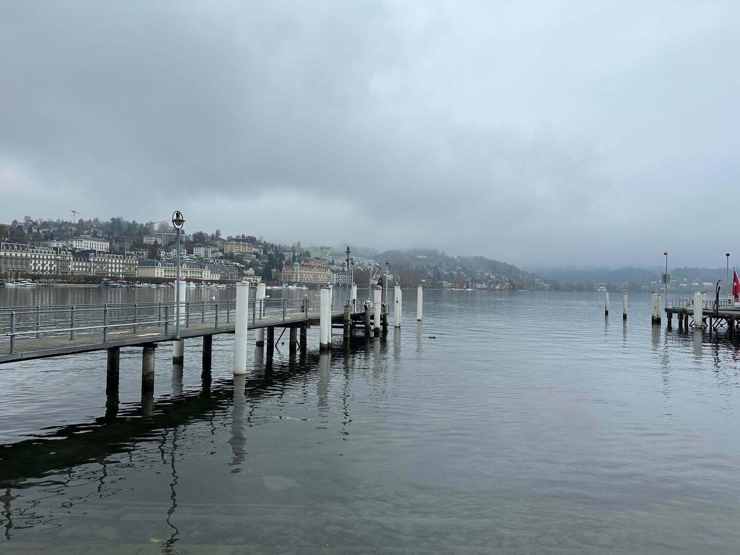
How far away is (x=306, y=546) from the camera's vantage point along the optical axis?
829 cm

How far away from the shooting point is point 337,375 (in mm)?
24641

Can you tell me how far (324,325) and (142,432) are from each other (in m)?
16.9

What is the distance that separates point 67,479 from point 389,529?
6878mm

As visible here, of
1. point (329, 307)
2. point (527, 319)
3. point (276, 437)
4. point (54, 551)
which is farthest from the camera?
point (527, 319)

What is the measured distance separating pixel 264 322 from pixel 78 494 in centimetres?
1685

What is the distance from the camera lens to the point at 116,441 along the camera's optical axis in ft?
45.0

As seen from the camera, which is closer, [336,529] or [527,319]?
[336,529]

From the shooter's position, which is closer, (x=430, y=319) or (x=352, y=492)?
(x=352, y=492)

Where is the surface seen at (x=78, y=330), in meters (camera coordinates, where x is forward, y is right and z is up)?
(15.72, -8.62, -1.56)

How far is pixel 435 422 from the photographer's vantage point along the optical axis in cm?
1598

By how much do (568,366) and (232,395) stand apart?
18.3m

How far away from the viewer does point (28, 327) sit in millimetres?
21734

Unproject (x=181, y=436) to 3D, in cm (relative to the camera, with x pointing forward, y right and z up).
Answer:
(1439, -511, -429)

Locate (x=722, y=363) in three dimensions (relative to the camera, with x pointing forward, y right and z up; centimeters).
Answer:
(3005, 1993, -483)

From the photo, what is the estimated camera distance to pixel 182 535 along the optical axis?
336 inches

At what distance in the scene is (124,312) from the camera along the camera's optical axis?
6022 centimetres

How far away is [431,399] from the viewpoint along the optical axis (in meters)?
19.5

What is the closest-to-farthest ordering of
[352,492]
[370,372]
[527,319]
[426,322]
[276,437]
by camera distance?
[352,492] < [276,437] < [370,372] < [426,322] < [527,319]

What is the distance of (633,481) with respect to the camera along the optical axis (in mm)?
11336

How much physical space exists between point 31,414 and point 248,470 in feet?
29.6

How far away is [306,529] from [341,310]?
37.3 m
